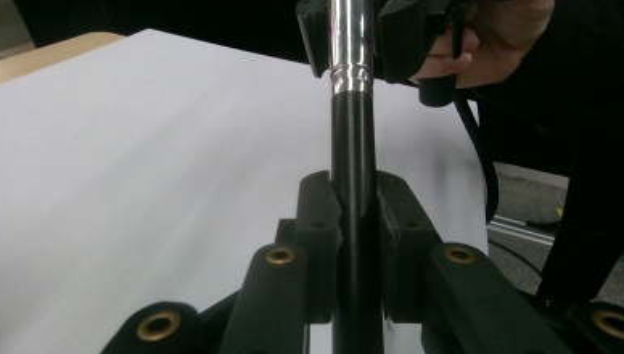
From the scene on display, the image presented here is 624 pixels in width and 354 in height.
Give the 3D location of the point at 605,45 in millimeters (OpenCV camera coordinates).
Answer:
(204, -91, 238)

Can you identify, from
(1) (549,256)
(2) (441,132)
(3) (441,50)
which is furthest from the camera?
(1) (549,256)

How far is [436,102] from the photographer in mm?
241

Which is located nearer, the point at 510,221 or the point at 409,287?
the point at 409,287

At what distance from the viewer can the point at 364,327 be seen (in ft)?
0.251

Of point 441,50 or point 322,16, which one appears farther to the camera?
point 441,50

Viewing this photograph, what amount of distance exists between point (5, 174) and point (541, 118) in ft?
1.392

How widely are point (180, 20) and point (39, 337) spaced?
1148mm

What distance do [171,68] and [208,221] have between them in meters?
0.273

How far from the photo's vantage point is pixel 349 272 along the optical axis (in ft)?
0.250

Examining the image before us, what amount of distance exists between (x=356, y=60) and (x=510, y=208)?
146.1 cm

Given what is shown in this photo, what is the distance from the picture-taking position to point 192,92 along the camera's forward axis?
0.396m

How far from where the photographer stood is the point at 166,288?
0.206 meters

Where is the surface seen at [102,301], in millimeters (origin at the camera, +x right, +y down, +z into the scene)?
(-118, 70, 196)

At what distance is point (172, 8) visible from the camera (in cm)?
111.4

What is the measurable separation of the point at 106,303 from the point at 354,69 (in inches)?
7.47

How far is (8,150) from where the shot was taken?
0.944 ft

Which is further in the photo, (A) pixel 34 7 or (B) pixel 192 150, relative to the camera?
(A) pixel 34 7

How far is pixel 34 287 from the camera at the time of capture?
198 mm

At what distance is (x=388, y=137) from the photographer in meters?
0.362

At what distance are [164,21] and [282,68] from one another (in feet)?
2.946

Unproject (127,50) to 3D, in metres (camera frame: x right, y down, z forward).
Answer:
(-0.247, -0.169, 0.469)

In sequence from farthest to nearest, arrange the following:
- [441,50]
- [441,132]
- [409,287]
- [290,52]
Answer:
[290,52] → [441,132] → [441,50] → [409,287]
